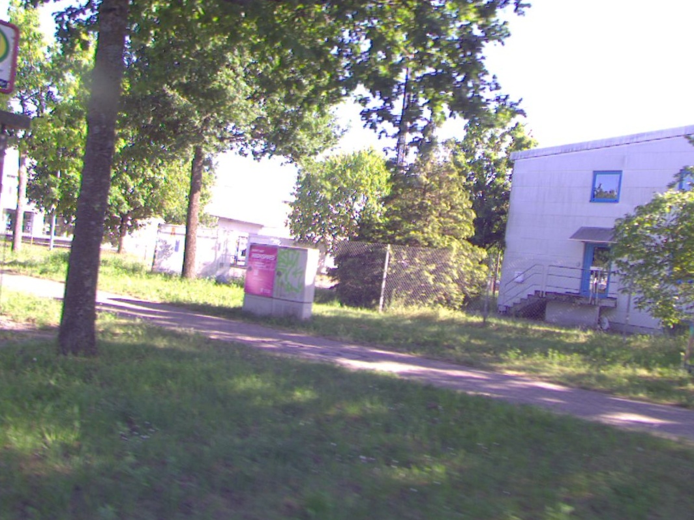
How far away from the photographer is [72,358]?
644 cm

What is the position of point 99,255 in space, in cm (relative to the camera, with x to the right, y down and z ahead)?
(-253, -5, 674)

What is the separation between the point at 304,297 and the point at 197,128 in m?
4.85

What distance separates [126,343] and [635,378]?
7.12 metres

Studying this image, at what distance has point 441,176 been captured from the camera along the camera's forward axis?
19458mm

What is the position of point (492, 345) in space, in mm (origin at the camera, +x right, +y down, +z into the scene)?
(2627, 1492, 11472)

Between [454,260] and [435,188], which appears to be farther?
[435,188]

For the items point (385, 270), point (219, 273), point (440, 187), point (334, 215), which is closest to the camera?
point (385, 270)

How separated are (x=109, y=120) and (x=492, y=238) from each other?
24.7 m

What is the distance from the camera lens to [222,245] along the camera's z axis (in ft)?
66.7

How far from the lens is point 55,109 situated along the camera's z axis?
2151 centimetres

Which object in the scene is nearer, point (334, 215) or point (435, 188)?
point (435, 188)

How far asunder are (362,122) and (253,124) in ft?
31.4

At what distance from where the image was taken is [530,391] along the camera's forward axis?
312 inches

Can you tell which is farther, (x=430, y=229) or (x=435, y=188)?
(x=435, y=188)

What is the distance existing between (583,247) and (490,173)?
23.3 ft

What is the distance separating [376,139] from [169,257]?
16.2 metres

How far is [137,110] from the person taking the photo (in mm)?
18166

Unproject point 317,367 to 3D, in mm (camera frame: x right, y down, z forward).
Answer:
(-333, 1209, 7525)

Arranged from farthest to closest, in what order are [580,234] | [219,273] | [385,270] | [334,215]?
[334,215]
[580,234]
[219,273]
[385,270]

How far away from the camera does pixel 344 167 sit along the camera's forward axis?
5069cm

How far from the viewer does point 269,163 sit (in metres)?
8.68

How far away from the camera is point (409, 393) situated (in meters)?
6.61
